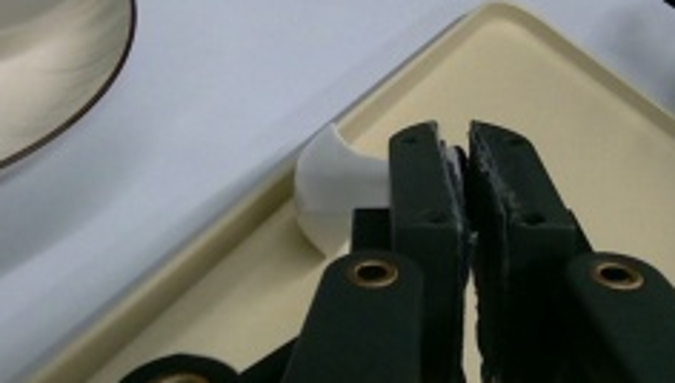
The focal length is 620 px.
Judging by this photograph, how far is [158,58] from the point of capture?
0.254 meters

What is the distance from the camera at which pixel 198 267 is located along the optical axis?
0.195 m

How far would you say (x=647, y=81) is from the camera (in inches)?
15.77

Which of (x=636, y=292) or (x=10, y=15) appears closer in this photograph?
(x=636, y=292)

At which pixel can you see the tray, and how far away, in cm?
[656,195], 31.6 cm

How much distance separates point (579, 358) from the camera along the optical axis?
65mm

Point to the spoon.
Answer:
(333, 184)

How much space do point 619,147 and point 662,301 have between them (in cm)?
29.6

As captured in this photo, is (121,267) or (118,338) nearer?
(118,338)

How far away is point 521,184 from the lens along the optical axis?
8.5 cm

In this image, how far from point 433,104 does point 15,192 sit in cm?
17.6

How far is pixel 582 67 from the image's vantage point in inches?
14.30

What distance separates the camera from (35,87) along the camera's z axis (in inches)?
8.17

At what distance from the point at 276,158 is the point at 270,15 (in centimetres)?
9.2

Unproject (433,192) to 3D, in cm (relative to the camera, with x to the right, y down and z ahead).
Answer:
(1.3, 0.0, 8.5)

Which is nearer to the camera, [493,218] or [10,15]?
[493,218]

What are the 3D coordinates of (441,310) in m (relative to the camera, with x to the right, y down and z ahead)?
(0.013, 0.015, 0.078)

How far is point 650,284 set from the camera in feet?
0.220

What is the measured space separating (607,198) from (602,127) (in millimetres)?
58
